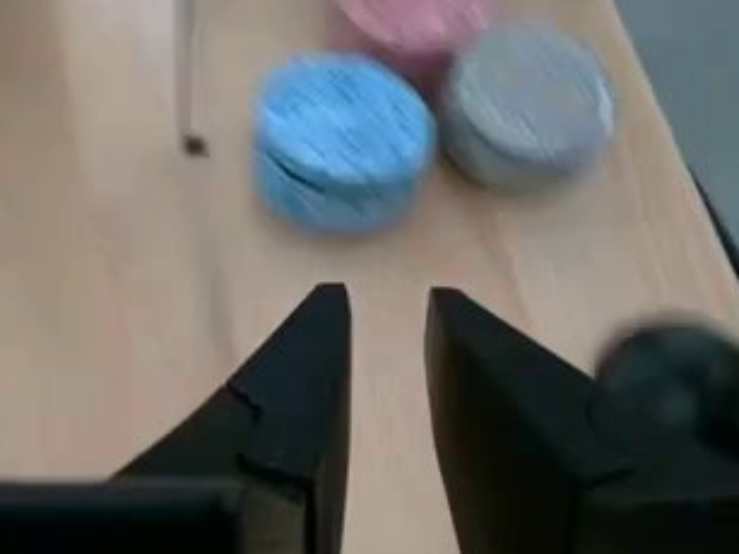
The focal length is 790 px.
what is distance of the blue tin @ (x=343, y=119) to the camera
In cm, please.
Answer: 26.4 centimeters.
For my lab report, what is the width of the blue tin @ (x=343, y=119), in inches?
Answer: 2.4 inches.
